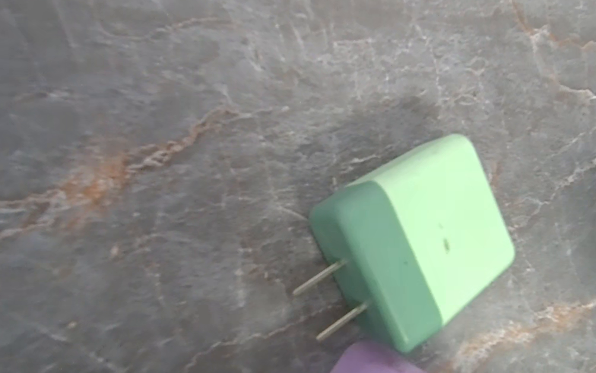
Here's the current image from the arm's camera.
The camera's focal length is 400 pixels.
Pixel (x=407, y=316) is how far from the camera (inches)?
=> 3.8 in.
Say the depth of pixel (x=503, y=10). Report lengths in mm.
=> 146 mm.
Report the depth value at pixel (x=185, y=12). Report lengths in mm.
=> 116 mm.
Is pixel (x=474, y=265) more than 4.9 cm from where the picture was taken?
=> Yes.
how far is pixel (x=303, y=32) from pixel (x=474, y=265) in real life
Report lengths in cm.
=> 8.0 cm.
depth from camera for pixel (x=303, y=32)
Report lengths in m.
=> 0.124 m.
